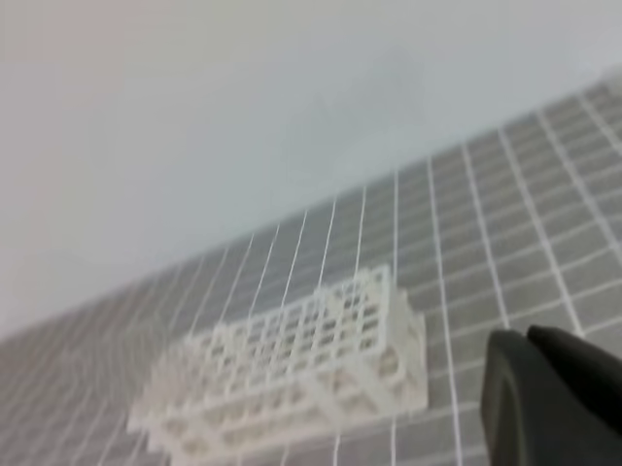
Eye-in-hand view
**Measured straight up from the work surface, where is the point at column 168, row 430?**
Roughly 0.046 m.

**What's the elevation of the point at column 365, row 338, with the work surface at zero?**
Roughly 0.063 m.

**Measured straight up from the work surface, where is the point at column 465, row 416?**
Roughly 0.000 m.

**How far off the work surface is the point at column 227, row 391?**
Roughly 0.063 m.

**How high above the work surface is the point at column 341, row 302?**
Roughly 0.064 m.

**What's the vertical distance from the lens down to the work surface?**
Roughly 0.302 m.

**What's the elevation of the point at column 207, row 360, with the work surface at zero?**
Roughly 0.069 m.

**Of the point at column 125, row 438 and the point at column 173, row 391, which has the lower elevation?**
The point at column 125, row 438.

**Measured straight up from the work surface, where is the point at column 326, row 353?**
Roughly 0.063 m.

